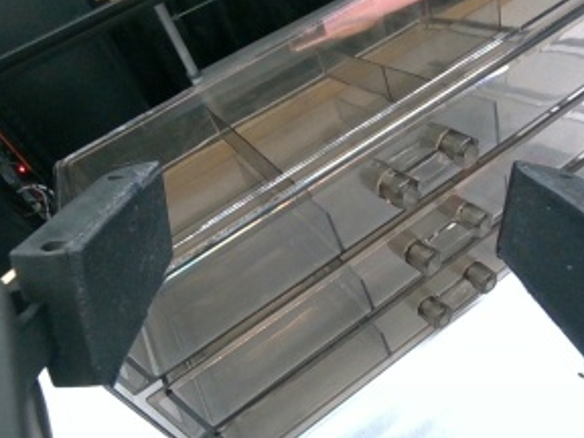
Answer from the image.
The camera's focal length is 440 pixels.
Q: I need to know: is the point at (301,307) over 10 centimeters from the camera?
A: Yes
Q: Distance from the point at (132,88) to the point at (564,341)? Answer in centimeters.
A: Best guess: 155.7 centimeters.
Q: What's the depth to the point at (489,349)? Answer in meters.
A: Roughly 0.177 meters.
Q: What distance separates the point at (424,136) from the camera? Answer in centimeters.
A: Approximately 14.2 centimeters.
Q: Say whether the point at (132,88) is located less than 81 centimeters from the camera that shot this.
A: No
